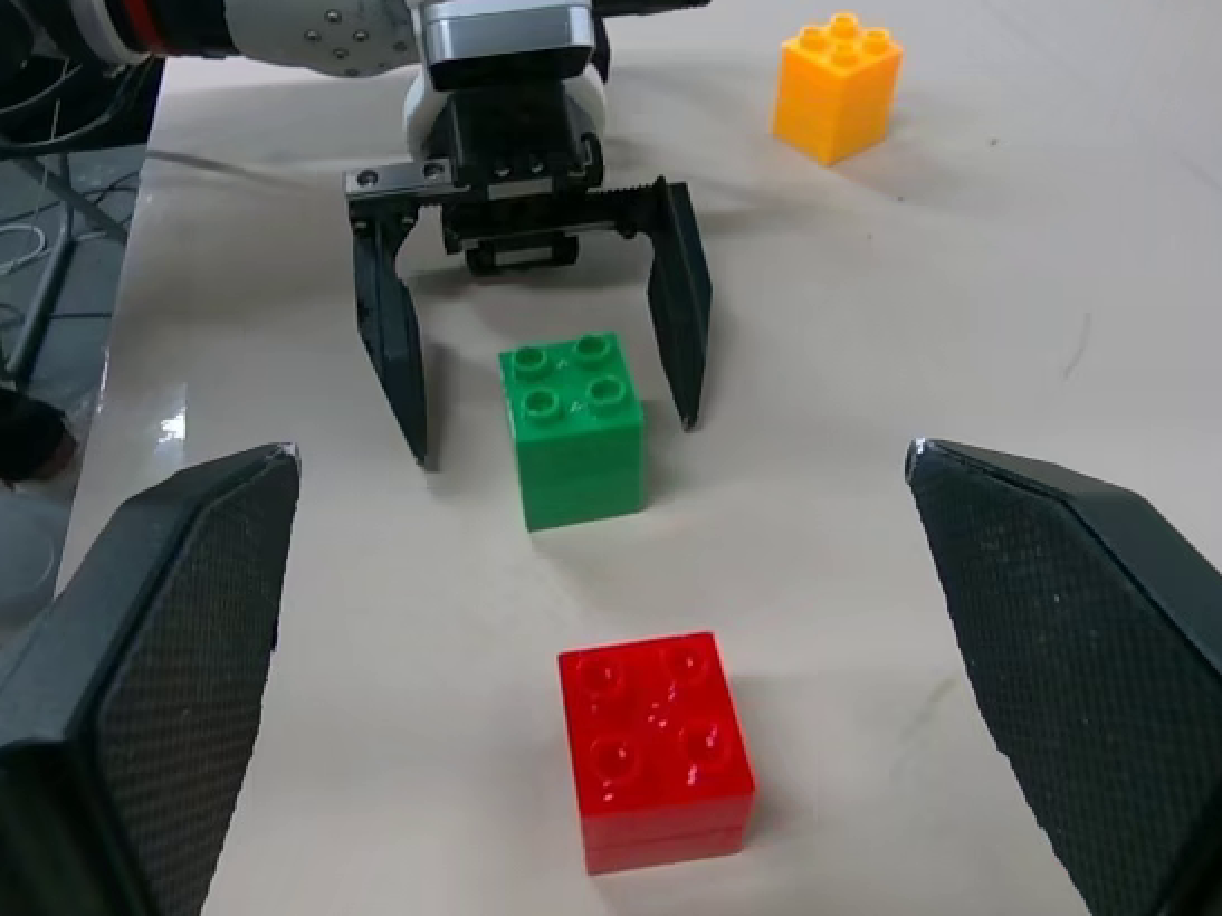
The span of the red cube at pixel (660, 749) along its longest direction is 4.6cm.
The estimated depth of the red cube at pixel (660, 749) from the camera is 15.9cm.
For the red cube at pixel (660, 749), the width is 3.2cm.
